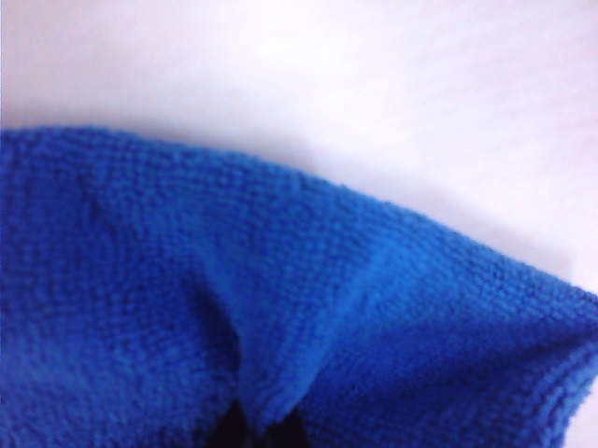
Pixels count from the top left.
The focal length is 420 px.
| the spot at pixel 392,275 depth (mm) | 97 |
| farther object (the spot at pixel 570,191 | the spot at pixel 92,141) | spot at pixel 570,191 |
| the spot at pixel 9,253 ↔ the spot at pixel 368,388 distance (mm) | 86 |
| the spot at pixel 428,111 depth from viewpoint (mm) | 99 |
| the spot at pixel 70,300 depth value (mm) | 92 |
| estimated depth of the spot at pixel 9,253 (mm) | 89 |
| depth to the spot at pixel 368,388 (mm) | 104 |
